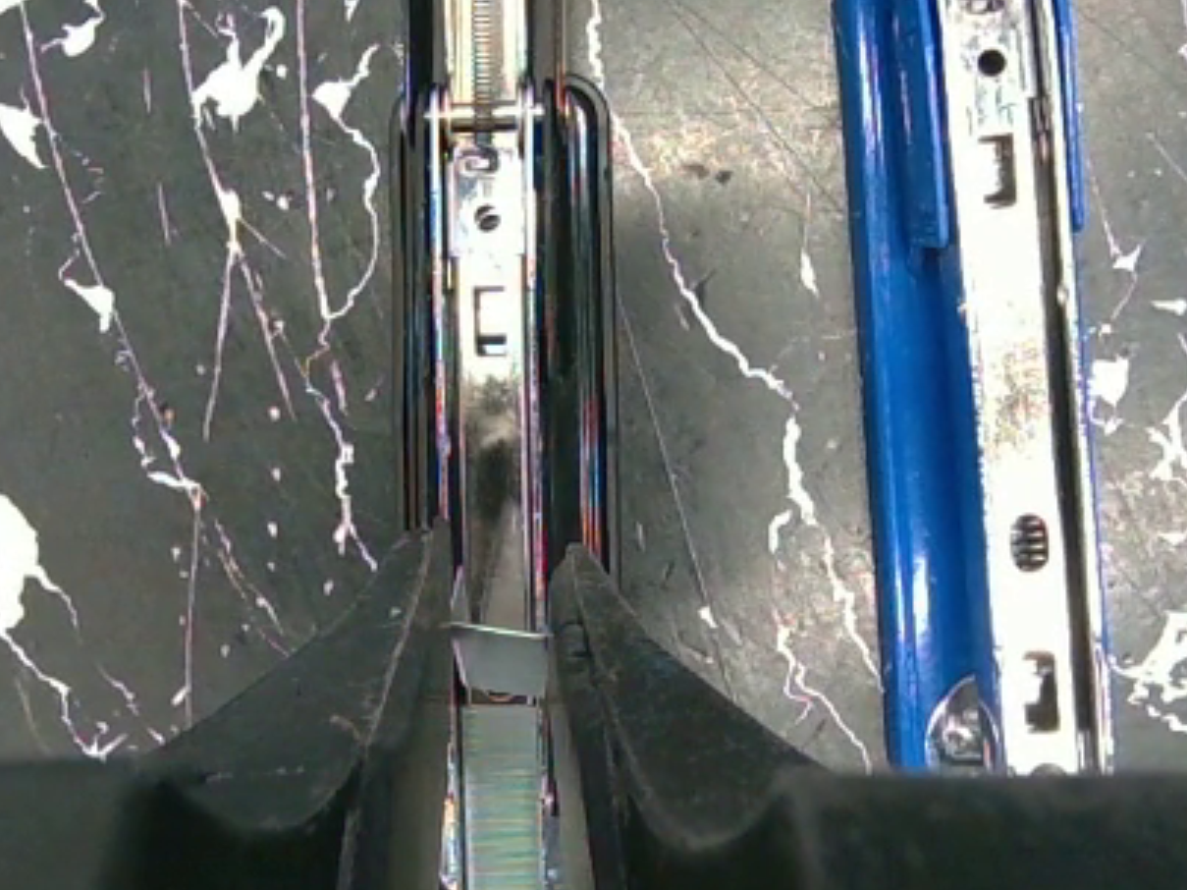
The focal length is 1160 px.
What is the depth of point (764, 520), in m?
0.20
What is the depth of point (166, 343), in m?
0.21
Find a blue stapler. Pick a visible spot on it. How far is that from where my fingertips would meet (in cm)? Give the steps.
Where the fingertips would meet: pixel (500, 567), depth ≈ 14.9 cm
Blue stapler: pixel (952, 7), depth ≈ 16.4 cm
Forward = object depth − fingertip depth = 16.4 − 14.9 = 1.5 cm
Right of the fingertips ≈ 6.4 cm
Down from the fingertips ≈ -7.8 cm
Total distance = √(forward² + right² + down²) = √(1.5² + 6.4² + (-7.8)²) = 10.2 cm
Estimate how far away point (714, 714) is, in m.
0.09
